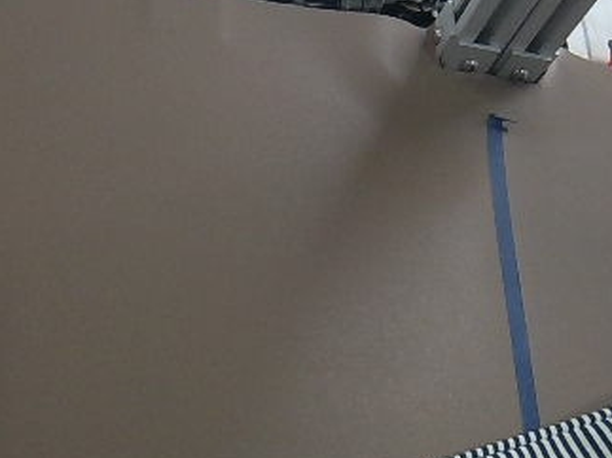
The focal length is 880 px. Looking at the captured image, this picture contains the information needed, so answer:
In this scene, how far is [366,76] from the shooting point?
504 mm

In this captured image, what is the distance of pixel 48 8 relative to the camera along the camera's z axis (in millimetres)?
469

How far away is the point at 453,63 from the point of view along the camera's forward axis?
519 mm

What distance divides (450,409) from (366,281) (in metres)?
0.076

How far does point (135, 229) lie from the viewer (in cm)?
42.0

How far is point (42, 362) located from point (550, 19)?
32.3 centimetres

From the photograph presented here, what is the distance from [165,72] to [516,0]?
19.0cm

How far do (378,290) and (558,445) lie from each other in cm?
11.7

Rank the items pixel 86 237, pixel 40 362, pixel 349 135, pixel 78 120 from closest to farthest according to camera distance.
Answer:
pixel 40 362
pixel 86 237
pixel 78 120
pixel 349 135

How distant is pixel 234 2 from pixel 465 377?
244 millimetres

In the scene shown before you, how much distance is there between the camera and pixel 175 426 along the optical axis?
380 millimetres

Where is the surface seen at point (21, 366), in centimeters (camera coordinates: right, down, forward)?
(-12.1, 5.9, 37.5)

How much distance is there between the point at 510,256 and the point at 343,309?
0.104 meters

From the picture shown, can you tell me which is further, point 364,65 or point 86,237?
point 364,65

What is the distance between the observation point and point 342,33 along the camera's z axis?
51.5 cm

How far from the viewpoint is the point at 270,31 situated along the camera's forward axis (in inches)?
19.76

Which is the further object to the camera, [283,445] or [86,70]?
[86,70]

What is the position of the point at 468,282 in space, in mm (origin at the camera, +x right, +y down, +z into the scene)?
(85, 28, 456)

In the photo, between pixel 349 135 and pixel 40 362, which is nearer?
pixel 40 362

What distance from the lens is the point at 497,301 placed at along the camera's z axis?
455 millimetres

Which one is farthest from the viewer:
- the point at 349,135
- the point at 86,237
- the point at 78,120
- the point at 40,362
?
the point at 349,135

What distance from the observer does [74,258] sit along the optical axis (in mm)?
405

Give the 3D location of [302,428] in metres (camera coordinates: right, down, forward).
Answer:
(-0.002, 0.091, 0.394)
